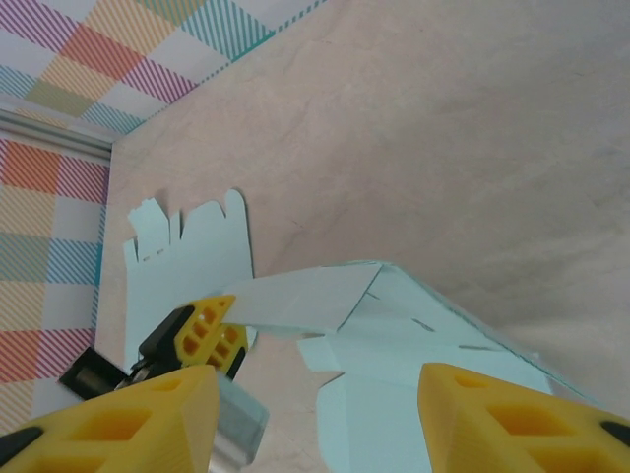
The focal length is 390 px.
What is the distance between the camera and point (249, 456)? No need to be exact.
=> ~16 cm.
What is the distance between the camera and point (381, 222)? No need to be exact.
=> ~35 cm.
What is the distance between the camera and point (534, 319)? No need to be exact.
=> ~26 cm.
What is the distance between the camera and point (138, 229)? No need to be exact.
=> ~65 cm.
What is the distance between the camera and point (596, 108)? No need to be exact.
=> ~26 cm.
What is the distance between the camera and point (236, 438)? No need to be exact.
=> ~16 cm.
